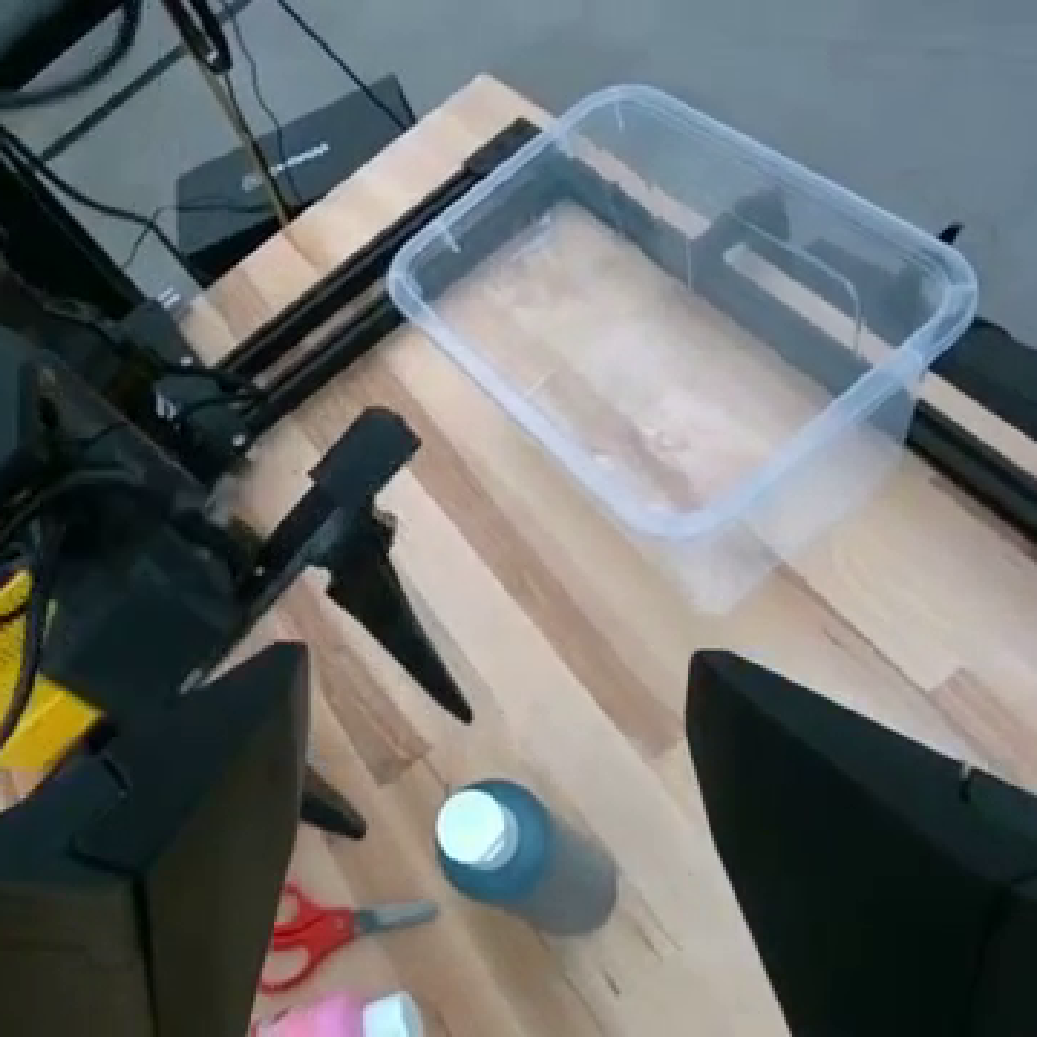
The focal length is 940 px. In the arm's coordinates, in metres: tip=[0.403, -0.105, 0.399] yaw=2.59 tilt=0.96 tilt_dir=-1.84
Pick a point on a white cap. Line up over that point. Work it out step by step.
White cap: pixel (479, 833)
Spot straight below the gripper: (760, 994)
Gap right in the picture ≈ -0.083 m
Gap up in the picture ≈ 0.045 m
Picture right, in the arm's axes = (cos(yaw), sin(yaw)) = (cos(2.59), sin(2.59)) = (-0.852, 0.524)
Picture up, in the arm's axes = (-sin(yaw), cos(yaw)) = (-0.524, -0.852)
Move = gap right · picture right + gap up · picture up = -0.083 · (-0.852, 0.524) + 0.045 · (-0.524, -0.852) = (0.047, -0.082) m
New position = tip + move = (0.403, -0.105) + (0.047, -0.082) = (0.450, -0.187) m
Distance to move = √(0.047² + (-0.082)²) = 0.095 m
Lined up already (within 0.02 m)? 0.095 ≥ 0.02, so no
